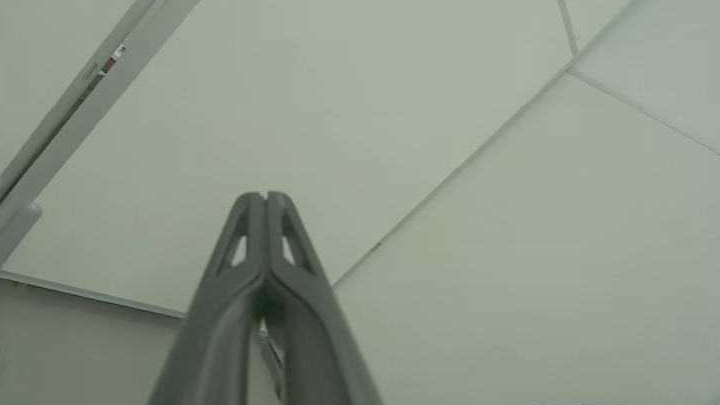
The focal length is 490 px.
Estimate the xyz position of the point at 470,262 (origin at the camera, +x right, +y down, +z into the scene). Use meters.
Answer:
(0.242, 0.131, 1.204)

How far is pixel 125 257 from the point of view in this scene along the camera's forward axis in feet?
2.984

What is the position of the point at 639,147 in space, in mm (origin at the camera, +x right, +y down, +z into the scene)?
(568, -119, 1120)

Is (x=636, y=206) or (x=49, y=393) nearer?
(x=49, y=393)

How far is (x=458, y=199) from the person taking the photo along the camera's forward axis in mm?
1259

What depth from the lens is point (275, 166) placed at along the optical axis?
96.1cm

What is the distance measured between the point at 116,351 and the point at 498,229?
87.3 cm

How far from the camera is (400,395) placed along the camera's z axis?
3.889ft

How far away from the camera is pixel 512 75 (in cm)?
115.6

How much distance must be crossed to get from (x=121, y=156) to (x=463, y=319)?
0.808 metres

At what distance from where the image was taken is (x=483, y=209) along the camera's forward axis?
1226mm

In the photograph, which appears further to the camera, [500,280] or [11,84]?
[500,280]

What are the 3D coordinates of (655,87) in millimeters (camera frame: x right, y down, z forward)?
(618, -248, 1135)

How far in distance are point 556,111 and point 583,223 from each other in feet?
0.875

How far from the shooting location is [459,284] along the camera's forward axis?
3.941 feet

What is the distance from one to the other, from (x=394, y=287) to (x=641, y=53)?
2.508ft

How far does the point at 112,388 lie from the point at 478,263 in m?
0.815

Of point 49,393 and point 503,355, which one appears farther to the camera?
point 503,355

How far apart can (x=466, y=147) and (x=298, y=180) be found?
1.461 feet

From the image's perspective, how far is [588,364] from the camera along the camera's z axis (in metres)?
1.052

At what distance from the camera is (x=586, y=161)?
1157 millimetres
